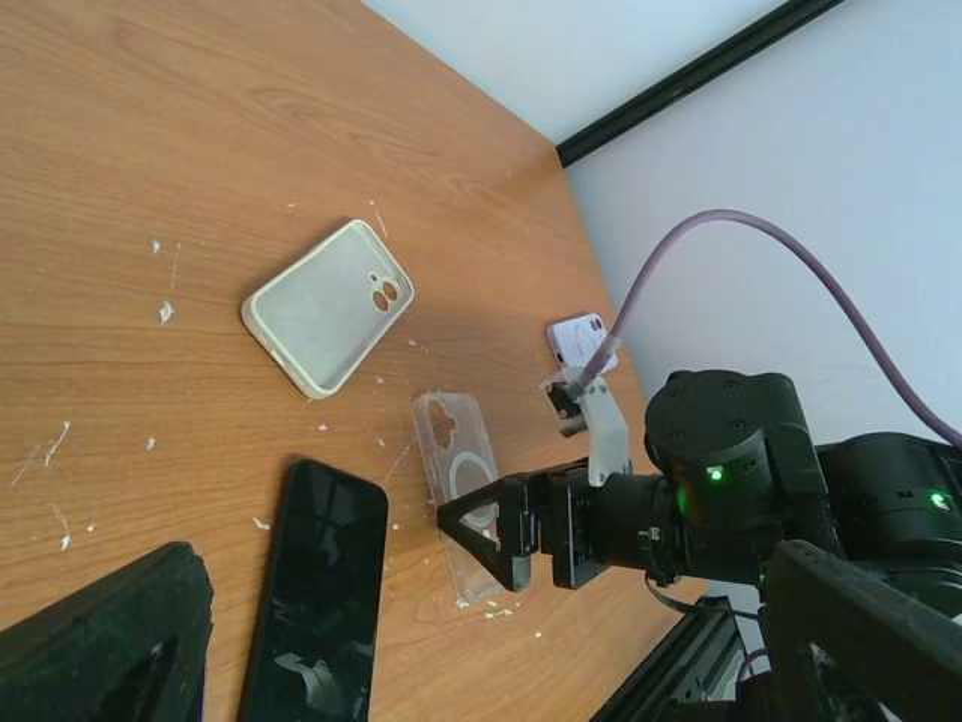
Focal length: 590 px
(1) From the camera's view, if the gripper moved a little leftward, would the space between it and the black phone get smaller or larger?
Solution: smaller
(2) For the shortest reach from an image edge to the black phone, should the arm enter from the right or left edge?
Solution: left
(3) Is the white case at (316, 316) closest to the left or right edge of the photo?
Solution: left
